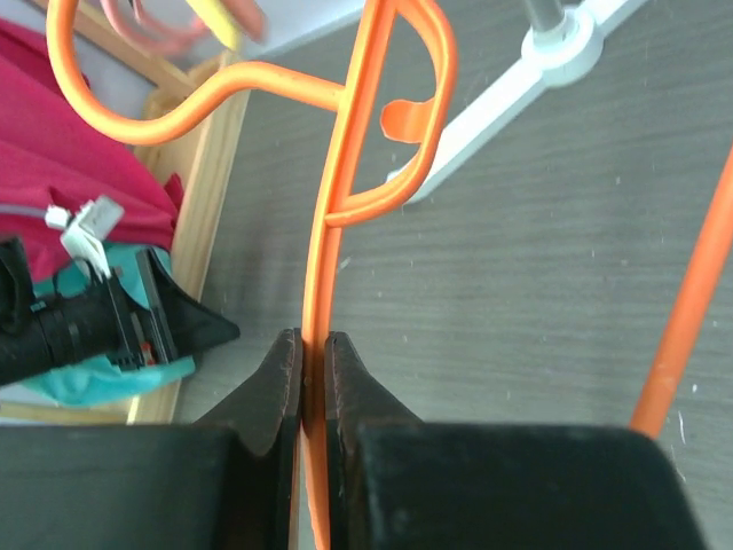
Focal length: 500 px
Along the viewing direction, how far away is the surface at (605, 304) in centimeters?
About 35.6 cm.
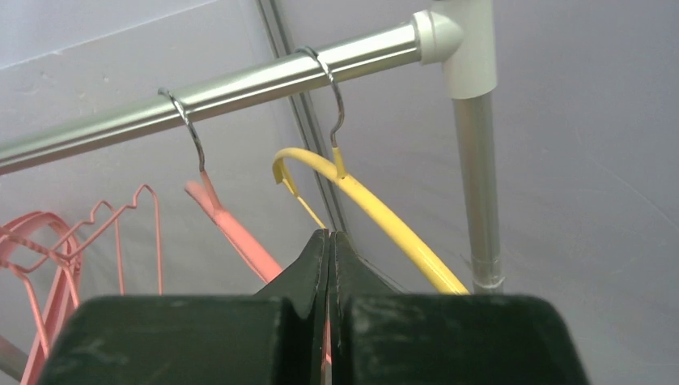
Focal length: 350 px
Along the viewing direction, how far away is the surface at (468, 216) in centimeters?
About 21.9 cm.
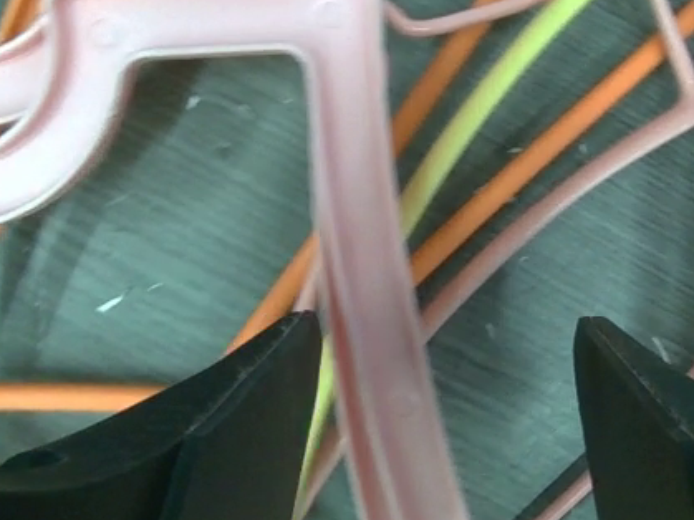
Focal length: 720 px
Along the viewing direction, how far away is the surface at (421, 106) in centimeters?
About 18.5 cm.
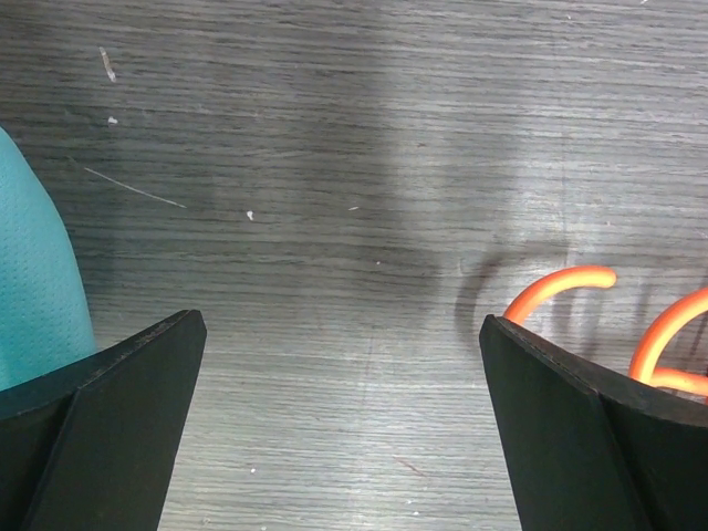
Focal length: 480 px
Along the viewing direction, how far away is the surface at (490, 132) in centimeters?
About 16.4 cm.
